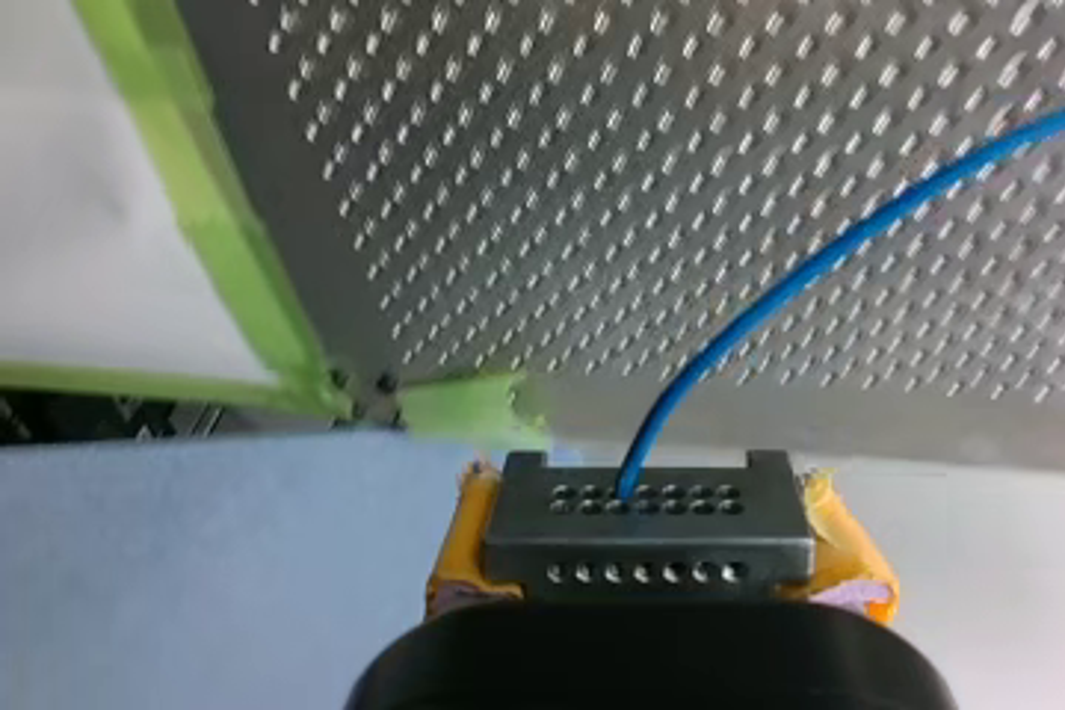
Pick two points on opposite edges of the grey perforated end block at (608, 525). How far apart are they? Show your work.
True span ~ 4.0 cm
Opposite edges: (486, 525), (809, 525)
Span in pixels = 809 - 486 = 323 px
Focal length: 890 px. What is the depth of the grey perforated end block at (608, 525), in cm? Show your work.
Depth = focal length * true span / span in pixels = 890 * 4.0 / 323 = 11.0 cm
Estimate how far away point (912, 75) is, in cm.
31.3
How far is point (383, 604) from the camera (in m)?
0.63
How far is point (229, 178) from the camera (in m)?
0.40
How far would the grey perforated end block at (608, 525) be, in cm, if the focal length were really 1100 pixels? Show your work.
Depth = focal length * true span / span in pixels = 1100 * 4.0 / 323 = 13.6 cm
